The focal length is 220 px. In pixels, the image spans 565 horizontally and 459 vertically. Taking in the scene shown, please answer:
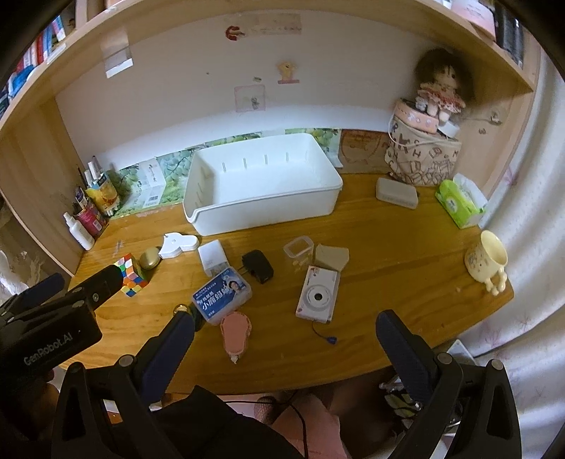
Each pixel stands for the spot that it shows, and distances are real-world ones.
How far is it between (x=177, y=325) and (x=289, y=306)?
0.27m

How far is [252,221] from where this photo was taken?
423 mm

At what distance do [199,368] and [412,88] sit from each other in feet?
2.69

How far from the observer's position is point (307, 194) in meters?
0.39

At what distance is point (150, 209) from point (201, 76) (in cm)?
36.9

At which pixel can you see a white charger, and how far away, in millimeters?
(212, 261), 371 millimeters

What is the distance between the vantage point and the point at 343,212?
468 mm

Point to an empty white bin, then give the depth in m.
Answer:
[261, 184], 0.531 m

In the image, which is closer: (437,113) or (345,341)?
(345,341)

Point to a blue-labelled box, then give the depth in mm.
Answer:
(222, 295), 325 mm

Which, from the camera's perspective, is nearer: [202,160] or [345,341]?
[345,341]

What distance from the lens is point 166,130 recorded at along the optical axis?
0.44 m

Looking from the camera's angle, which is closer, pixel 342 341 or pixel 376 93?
pixel 342 341

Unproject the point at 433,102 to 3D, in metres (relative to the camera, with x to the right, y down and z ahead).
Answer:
(0.375, -0.376, 0.365)

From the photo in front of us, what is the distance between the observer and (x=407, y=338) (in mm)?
77

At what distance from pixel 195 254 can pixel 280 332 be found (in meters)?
0.23

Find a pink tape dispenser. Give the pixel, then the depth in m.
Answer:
(236, 335), 0.306 m

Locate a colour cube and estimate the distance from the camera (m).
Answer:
(130, 275), 0.326 m

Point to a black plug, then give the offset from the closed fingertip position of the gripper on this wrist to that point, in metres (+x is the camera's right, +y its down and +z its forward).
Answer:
[259, 267], offset (-0.047, -0.007, 0.238)

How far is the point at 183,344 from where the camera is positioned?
90 millimetres

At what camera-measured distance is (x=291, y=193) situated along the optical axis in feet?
1.25

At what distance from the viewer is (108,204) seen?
471 millimetres

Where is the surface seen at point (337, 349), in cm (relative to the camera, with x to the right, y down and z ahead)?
(7.9, 15.3, 30.4)
